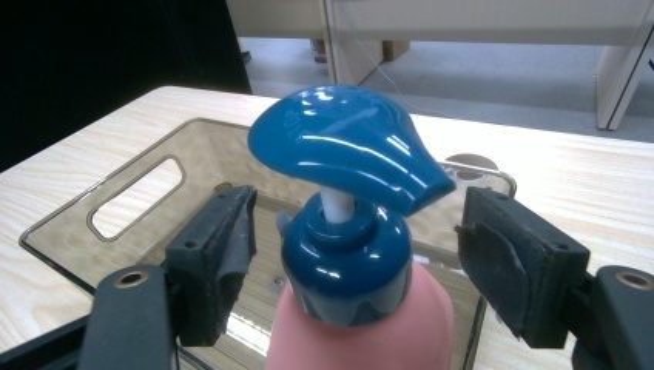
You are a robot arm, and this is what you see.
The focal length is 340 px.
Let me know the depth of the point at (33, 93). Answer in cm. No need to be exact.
roughly 87 centimetres
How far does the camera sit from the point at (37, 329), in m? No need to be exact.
roughly 0.25 metres
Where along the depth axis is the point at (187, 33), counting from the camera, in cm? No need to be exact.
roughly 129 centimetres
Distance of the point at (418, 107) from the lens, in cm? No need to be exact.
roughly 165 centimetres
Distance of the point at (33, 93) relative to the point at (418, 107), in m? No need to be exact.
roughly 1.46 metres
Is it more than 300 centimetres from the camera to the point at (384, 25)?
nope
